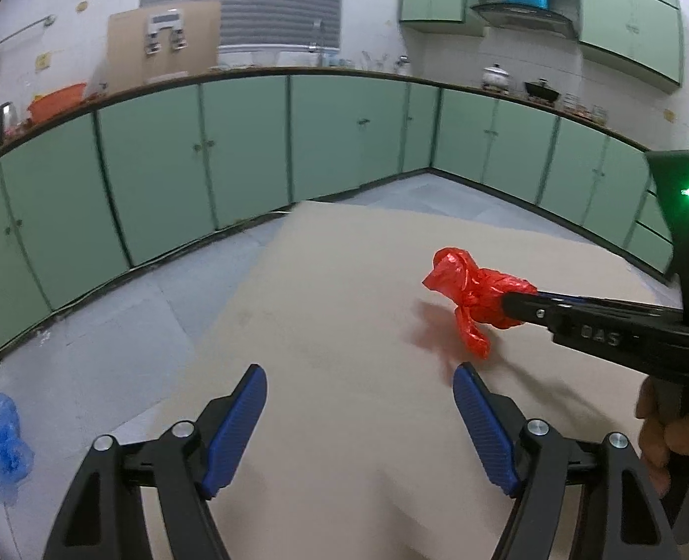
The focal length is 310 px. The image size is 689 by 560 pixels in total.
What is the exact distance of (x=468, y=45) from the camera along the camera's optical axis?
1909 mm

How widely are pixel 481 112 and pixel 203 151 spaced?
1806mm

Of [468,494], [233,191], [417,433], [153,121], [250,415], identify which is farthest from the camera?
[233,191]

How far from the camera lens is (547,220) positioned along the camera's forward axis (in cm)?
171.9

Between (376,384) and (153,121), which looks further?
(153,121)

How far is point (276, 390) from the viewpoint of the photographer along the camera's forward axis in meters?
0.197

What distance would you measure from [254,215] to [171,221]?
0.421 m

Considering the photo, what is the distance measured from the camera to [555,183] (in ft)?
5.206

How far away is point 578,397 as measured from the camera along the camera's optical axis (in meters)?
0.178

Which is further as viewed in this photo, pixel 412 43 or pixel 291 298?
pixel 412 43

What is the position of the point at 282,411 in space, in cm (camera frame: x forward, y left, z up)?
(18.5, 4.2, -8.6)

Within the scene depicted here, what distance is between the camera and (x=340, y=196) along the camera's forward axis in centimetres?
180.3

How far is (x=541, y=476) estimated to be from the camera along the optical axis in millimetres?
50

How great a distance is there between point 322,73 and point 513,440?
1.584 meters

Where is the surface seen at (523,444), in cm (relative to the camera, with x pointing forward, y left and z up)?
(6.5, -5.0, -4.6)

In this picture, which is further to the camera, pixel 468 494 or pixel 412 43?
pixel 412 43

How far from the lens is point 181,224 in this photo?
1156 mm

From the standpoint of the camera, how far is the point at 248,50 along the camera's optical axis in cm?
135.4

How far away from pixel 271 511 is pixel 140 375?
0.842m

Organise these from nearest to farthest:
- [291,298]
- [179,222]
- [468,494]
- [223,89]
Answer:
1. [468,494]
2. [291,298]
3. [223,89]
4. [179,222]

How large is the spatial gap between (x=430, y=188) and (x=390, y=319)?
1.953 meters

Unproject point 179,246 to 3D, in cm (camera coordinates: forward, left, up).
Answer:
(119.4, 72.7, 14.8)

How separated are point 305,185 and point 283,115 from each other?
40.3cm
